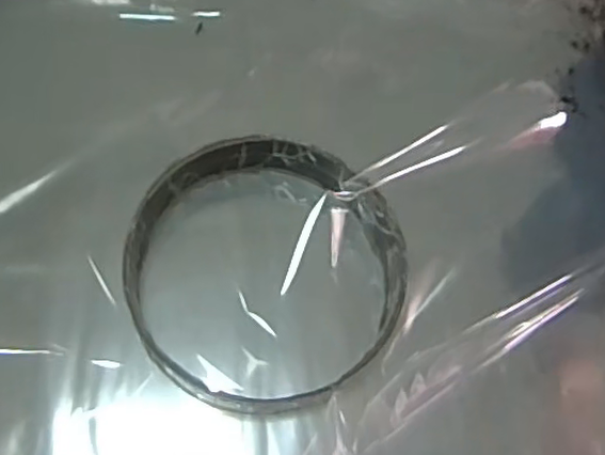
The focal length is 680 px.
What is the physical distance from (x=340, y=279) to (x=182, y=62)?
0.734 feet

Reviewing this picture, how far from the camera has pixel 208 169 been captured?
1.662 ft

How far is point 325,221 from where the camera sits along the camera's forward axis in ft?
1.53

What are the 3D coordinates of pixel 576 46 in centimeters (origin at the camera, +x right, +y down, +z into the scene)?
(21.6, -14.0, 59.8)

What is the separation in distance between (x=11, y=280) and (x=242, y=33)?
26.8 cm

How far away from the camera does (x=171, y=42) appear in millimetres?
561

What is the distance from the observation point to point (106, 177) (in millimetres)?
516

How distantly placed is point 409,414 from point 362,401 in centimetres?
3.3

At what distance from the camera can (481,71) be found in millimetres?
584

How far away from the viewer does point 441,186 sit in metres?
0.54

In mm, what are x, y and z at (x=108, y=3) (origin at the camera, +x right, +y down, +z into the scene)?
(-160, -178, 569)

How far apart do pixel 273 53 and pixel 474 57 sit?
161 mm

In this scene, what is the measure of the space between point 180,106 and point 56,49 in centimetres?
11.1

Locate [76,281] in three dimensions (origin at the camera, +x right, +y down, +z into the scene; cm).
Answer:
(-16.3, 3.9, 47.3)

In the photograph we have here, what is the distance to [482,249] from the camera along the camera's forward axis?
532 mm

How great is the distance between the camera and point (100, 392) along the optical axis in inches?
17.56

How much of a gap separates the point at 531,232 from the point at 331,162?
167mm

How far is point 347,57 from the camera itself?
580 millimetres
